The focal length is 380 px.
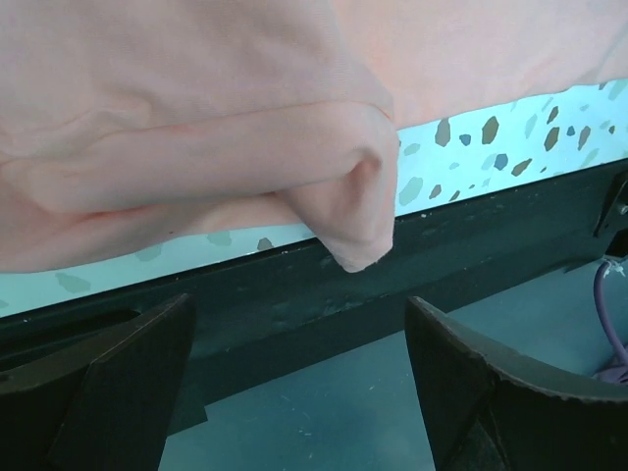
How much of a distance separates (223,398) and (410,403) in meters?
0.220

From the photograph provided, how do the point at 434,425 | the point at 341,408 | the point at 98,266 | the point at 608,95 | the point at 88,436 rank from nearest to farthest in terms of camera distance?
the point at 88,436 < the point at 434,425 < the point at 98,266 < the point at 608,95 < the point at 341,408

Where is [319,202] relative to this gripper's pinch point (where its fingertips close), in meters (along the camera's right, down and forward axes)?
(0.008, -0.040, 0.017)

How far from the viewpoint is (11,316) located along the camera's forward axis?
0.172 metres

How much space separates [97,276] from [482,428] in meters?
0.174

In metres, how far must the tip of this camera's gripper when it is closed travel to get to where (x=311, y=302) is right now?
0.105

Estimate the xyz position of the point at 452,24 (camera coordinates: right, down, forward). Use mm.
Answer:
(67, -108, 191)

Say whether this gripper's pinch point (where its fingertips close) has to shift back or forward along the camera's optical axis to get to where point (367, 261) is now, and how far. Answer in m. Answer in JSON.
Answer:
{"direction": "forward", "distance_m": 0.050}

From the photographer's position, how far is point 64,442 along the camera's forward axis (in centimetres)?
7.0

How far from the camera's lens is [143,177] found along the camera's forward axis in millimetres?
148

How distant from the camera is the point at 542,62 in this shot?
0.765 feet

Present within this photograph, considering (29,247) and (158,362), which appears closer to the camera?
(158,362)

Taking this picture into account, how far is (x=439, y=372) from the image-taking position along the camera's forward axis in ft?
0.350

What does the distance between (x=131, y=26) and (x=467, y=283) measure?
29.5 centimetres

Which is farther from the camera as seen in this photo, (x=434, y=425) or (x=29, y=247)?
(x=29, y=247)

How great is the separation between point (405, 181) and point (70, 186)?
6.93 inches

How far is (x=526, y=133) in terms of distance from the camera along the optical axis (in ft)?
0.870

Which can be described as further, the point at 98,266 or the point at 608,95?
the point at 608,95

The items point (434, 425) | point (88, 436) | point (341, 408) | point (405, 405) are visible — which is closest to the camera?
point (88, 436)

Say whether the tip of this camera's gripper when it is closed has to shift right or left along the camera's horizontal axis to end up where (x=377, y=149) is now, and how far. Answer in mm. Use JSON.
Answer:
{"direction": "right", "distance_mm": 30}

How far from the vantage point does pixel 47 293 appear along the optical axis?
17.4 cm

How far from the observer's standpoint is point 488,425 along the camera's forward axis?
7.7 cm

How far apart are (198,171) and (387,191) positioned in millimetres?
78

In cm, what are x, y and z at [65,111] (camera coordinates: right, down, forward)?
(-9.4, -4.7, 13.9)

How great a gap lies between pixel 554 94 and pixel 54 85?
286mm

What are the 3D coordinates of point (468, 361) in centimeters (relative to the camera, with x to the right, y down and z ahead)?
(3.4, 2.8, 8.7)

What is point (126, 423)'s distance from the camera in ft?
0.306
